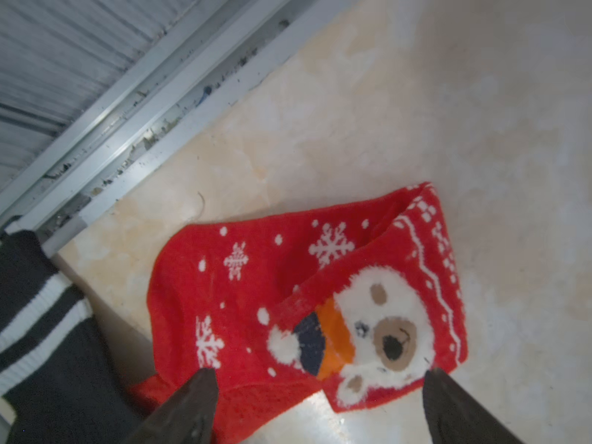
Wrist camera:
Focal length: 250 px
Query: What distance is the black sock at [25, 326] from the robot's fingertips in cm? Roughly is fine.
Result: 16cm
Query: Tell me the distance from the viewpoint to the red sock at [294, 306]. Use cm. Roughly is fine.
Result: 10cm
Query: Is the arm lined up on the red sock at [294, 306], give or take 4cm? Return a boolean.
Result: True
